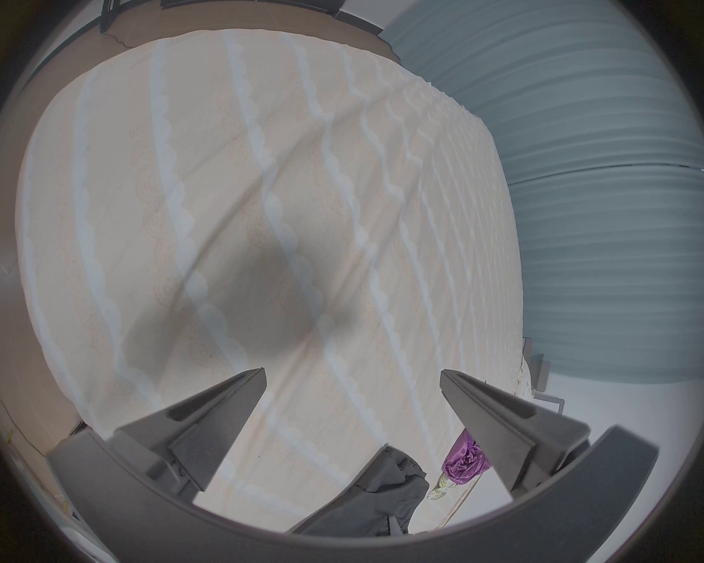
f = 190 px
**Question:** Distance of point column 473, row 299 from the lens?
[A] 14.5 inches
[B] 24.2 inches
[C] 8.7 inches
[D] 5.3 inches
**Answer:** [A] 14.5 inches

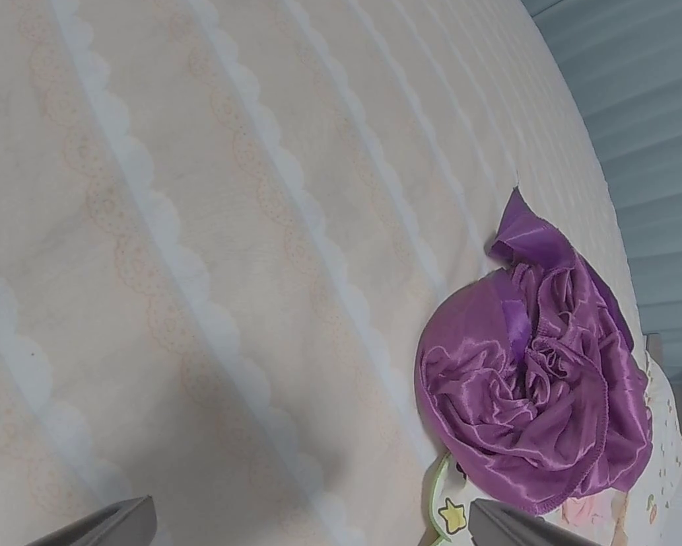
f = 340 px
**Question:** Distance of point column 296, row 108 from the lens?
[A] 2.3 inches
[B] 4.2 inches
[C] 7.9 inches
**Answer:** [C] 7.9 inches

